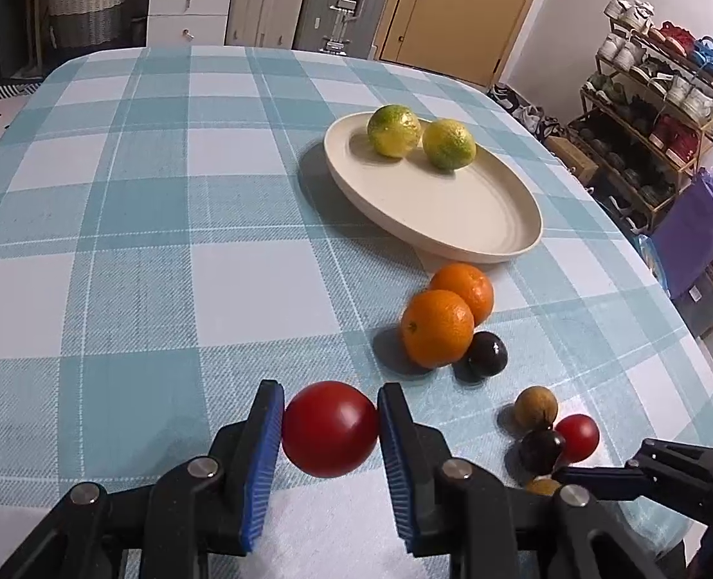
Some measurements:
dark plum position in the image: 487,355
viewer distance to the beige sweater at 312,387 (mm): beige sweater not found
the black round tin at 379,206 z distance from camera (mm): not in view
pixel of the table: 116,222
